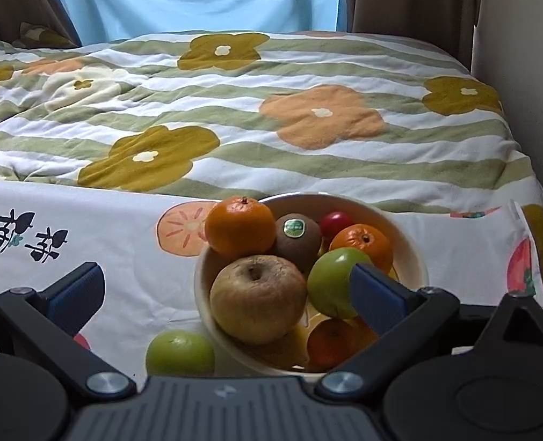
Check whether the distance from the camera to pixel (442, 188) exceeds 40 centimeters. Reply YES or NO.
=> YES.
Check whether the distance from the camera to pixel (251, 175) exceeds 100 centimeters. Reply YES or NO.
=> NO.
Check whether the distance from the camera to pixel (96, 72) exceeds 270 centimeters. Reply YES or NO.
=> NO.
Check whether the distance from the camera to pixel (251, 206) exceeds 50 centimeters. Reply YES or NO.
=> NO.
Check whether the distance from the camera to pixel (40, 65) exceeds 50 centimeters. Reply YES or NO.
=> YES.
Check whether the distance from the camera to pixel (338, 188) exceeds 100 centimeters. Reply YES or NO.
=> NO.
